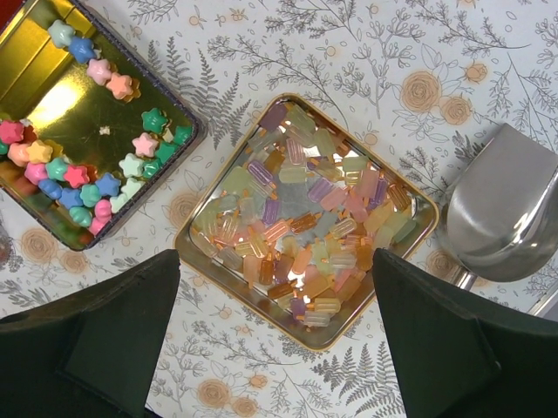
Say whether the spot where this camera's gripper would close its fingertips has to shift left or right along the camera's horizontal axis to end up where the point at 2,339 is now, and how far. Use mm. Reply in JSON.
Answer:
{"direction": "left", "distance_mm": 43}

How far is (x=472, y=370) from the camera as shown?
0.072 metres

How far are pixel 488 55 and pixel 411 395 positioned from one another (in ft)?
1.132

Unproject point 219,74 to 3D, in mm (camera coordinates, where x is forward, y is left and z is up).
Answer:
(336, 59, 136)

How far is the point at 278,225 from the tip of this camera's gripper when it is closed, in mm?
206

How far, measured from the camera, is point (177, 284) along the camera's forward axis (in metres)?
0.146

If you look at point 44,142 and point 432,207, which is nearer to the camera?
point 432,207

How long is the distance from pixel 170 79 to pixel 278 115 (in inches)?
4.53

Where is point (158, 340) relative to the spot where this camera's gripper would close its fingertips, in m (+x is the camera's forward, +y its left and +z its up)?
(-0.027, 0.042, -0.027)

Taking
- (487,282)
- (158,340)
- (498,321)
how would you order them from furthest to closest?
(487,282) > (158,340) > (498,321)

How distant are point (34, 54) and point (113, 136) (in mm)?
103

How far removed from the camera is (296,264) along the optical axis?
0.361m

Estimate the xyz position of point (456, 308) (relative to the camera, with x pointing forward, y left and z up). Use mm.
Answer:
(83, -43, -23)

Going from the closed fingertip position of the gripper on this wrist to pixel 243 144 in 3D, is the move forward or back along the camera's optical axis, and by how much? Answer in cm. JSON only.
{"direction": "forward", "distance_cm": 15.6}

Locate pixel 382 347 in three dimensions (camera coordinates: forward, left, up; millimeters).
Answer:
(389, -117, -154)

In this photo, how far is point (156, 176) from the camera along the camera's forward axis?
30.5cm

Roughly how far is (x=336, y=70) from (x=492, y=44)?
5.92 inches

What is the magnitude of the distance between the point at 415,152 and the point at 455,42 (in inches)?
4.32

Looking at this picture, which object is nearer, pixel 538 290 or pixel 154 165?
pixel 154 165

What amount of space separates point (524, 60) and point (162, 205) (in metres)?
0.388

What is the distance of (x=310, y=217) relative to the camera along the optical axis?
1.157 feet

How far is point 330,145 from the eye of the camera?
0.331 meters

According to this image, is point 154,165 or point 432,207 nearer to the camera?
point 432,207

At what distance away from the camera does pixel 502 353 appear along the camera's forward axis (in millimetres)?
62

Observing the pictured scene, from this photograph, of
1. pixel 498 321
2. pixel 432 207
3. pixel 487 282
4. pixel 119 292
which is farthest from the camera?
pixel 487 282

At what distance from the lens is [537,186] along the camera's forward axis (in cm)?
35.0

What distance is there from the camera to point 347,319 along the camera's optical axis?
337 mm
